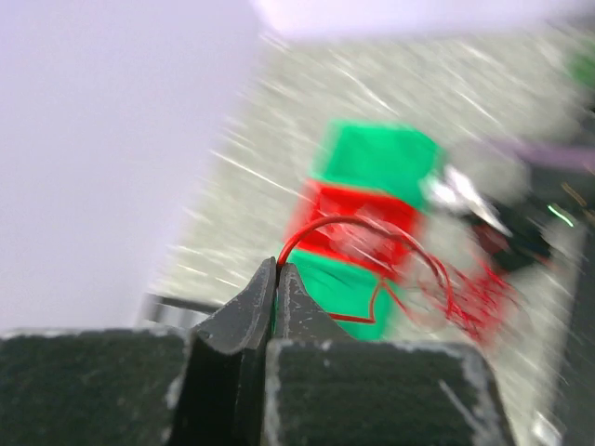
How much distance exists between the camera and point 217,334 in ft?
0.25

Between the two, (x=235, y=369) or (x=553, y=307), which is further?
(x=553, y=307)

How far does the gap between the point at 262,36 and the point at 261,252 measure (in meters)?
0.56

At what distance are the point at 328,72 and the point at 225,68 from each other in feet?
0.77

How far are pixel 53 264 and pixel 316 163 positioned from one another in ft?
1.66

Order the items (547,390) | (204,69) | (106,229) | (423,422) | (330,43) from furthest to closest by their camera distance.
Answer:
(330,43) → (204,69) → (106,229) → (547,390) → (423,422)

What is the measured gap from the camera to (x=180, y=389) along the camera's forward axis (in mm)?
35

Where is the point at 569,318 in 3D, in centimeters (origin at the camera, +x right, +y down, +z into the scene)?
(35.8, 12.2, 47.2)

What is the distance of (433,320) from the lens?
54.0 centimetres

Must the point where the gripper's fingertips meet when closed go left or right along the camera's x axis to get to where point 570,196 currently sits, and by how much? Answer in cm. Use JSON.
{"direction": "right", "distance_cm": 24.3}

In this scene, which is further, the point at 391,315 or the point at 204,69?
the point at 204,69

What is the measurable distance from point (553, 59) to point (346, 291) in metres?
0.53

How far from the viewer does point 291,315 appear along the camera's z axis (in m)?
0.09

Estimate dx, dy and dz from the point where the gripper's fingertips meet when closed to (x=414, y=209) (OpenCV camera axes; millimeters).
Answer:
(191, -42, 421)

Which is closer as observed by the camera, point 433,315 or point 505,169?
point 433,315

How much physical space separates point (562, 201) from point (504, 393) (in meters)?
0.29

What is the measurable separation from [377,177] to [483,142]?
0.18m

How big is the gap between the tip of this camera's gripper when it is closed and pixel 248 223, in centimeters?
61.3

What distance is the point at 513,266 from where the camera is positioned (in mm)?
427

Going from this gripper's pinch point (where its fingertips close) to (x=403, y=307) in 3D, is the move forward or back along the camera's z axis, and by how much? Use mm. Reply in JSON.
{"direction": "forward", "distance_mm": 415}

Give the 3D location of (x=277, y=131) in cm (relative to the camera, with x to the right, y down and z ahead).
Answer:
(-4.2, -21.2, 82.3)

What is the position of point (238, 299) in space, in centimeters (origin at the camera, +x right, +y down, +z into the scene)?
(-1.6, 2.1, 10.1)

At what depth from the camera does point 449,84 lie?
26.93 inches

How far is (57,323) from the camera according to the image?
0.63 metres

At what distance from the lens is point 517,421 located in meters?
0.46

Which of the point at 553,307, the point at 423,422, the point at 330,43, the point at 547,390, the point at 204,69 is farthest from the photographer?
the point at 330,43

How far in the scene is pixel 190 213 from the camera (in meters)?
0.83
